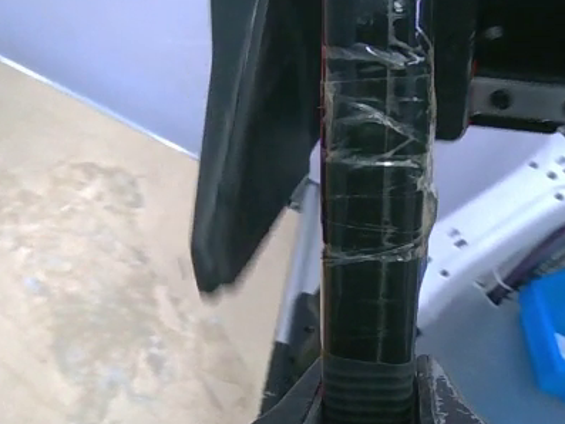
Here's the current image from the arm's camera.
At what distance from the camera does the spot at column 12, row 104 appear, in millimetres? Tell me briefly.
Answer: It's about 669 mm away.
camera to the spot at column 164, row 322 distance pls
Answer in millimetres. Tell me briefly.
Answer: Depth: 565 mm.
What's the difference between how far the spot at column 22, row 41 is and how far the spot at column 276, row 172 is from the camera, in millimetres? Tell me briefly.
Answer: It's 619 mm farther away.
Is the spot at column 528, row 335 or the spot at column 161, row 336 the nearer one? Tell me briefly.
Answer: That's the spot at column 161, row 336.
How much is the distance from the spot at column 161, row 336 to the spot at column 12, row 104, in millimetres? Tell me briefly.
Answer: Looks like 285 mm.
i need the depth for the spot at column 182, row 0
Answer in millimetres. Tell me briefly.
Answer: About 689 mm.
